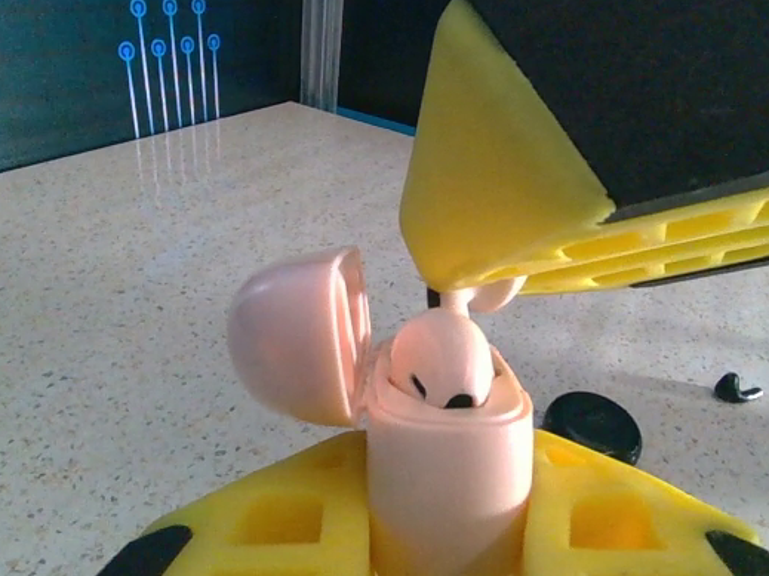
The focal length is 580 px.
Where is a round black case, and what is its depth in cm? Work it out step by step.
Position in the image: (593, 422)
Opposite edges: (552, 404), (641, 440)
Span in pixels = sqrt((641 - 552)^2 + (440 - 404)^2) = 96 px
Physical span: about 4.6 cm
Depth = focal length * physical span / span in pixels = 580 * 4.6 / 96 = 27.8 cm
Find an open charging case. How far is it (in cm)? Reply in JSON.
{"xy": [445, 480], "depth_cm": 6.1}
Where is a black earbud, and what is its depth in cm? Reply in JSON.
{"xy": [737, 387], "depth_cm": 34.1}
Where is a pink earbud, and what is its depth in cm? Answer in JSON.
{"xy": [445, 364], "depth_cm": 6.8}
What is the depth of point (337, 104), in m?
0.818
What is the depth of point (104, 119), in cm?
55.2
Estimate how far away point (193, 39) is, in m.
0.615
